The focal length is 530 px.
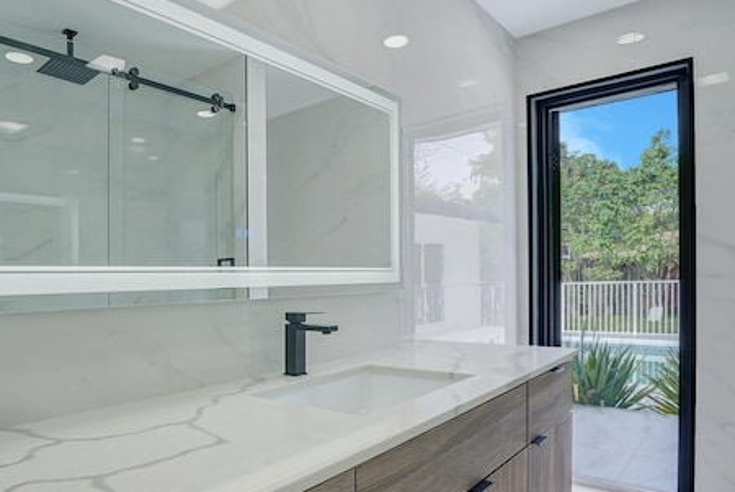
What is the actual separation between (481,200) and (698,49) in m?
1.22

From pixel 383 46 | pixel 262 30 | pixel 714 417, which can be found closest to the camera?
pixel 262 30

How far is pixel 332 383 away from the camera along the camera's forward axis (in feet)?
4.91

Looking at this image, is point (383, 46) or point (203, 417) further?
point (383, 46)

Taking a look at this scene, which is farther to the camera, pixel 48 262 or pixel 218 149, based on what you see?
pixel 218 149

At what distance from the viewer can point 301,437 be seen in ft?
2.88

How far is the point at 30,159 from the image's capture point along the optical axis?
94cm

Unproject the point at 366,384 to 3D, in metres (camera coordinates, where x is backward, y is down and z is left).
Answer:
(-1.61, 0.42, 0.01)

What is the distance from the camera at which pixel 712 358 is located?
2.64 metres

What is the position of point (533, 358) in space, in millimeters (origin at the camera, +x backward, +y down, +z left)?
(-1788, 371, -534)

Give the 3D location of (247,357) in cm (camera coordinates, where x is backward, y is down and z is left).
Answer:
(-139, 30, 33)

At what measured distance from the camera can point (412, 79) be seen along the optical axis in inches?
86.7

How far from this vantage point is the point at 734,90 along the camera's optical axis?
2.64 m

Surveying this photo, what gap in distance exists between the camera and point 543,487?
170 cm

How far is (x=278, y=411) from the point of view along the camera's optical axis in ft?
3.42

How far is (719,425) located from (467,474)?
2.00 meters

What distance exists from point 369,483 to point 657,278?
2.44m

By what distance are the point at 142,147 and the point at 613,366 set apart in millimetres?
2711

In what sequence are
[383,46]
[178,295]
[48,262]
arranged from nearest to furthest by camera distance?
[48,262], [178,295], [383,46]

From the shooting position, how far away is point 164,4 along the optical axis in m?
1.19

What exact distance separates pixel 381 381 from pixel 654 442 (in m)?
1.96

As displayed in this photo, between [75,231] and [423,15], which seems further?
[423,15]

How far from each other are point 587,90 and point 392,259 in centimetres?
177
